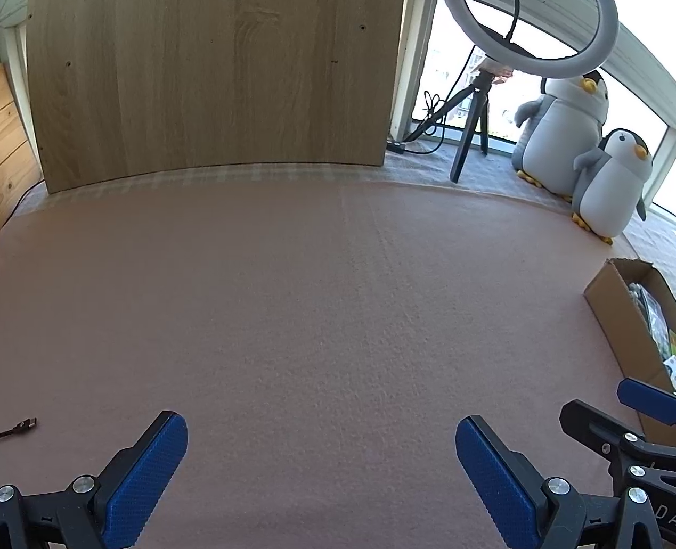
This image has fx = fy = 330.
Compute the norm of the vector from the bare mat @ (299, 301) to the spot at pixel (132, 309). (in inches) approx 6.1 in
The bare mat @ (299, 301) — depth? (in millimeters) Approximately 282 mm.
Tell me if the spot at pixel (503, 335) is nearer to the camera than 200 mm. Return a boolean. False
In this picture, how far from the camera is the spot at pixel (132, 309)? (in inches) 10.0 in.
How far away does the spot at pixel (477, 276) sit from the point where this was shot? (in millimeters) Looks like 333 mm.
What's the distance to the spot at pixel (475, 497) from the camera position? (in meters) I'd estimate 0.179 m.
